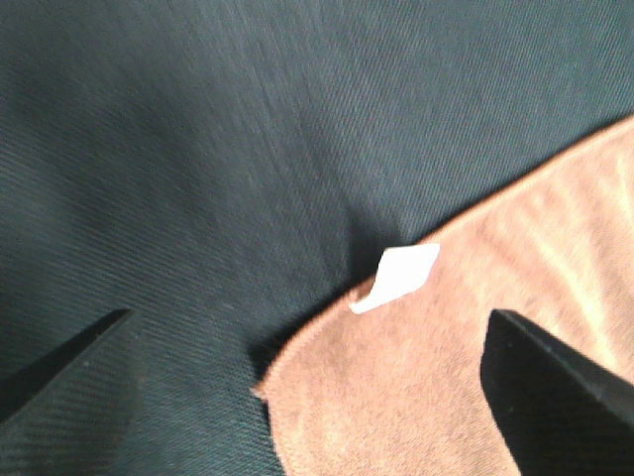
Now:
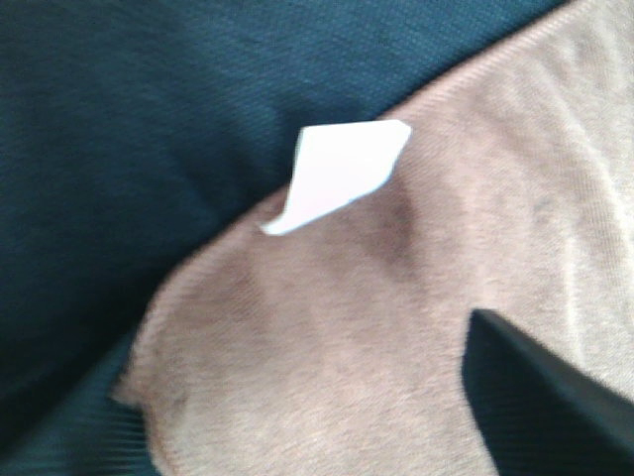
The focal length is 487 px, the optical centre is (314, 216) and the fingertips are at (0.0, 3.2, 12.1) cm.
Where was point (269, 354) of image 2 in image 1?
[350, 392]
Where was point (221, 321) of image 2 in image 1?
[322, 365]
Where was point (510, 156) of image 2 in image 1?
[504, 268]
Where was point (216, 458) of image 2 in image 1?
[315, 463]
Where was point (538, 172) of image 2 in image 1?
[524, 279]
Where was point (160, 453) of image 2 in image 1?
[280, 444]
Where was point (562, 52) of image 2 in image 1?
[533, 201]
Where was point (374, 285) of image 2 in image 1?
[421, 353]
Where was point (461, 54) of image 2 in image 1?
[467, 202]
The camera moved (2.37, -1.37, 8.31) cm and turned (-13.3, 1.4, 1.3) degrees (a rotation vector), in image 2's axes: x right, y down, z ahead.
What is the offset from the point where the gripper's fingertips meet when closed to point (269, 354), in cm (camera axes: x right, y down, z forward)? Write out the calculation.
In image 1: (350, 392)
Lens distortion: small
Corrected for the turn = (350, 392) rotated by (13.3, -1.4, -1.3) degrees = (339, 271)
Disparity in y = 271 − 354 = -83 px
Pixels from centre = 271 − 216 = 55 px
Depth = (focal length × move down − pixels from centre × move ahead) ÷ disparity = (487 × (-1.37) − 55 × 8.31) ÷ (-83) = (-667.19 − 457.05) ÷ (-83) = -1124.24 ÷ (-83) = 13.5 cm
Right of the camera = (x − centre x) × depth ÷ focal length = (269 − 314) × 13.5 ÷ 487 = -1.2 cm
Down from the camera = (y − centre y) × depth ÷ focal length = (354 − 216) × 13.5 ÷ 487 = 3.8 cm
From the fingertips = (right, down, depth) − fingertips = (-1.2, 3.8, 13.5) − (0.0, 3.2, 12.1) = (-1.2, 0.6, 1.4) cm
Between the fingers? maybe
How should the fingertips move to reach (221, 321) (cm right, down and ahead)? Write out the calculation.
In image 1: (322, 365)
Lens distortion: small
Corrected for the turn = (322, 365) rotated by (13.3, -1.4, -1.3) degrees = (312, 248)
Disparity in x = 312 − 221 = 91 px
Pixels from centre = 312 − 314 = -2 px
Depth = (focal length × move right − pixels from centre × move ahead) ÷ disparity = (487 × 2.37 − (-2) × 8.31) ÷ 91 = (1154.19 − (-16.62)) ÷ 91 = 1170.81 ÷ 91 = 12.9 cm
Right of the camera = (x − centre x) × depth ÷ focal length = (221 − 314) × 12.9 ÷ 487 = -2.5 cm
Down from the camera = (y − centre y) × depth ÷ focal length = (321 − 216) × 12.9 ÷ 487 = 2.8 cm
From the fingertips = (right, down, depth) − fingertips = (-2.5, 2.8, 12.9) − (0.0, 3.2, 12.1) = (-2.5, -0.4, 0.8) cm
Between the fingers? maybe
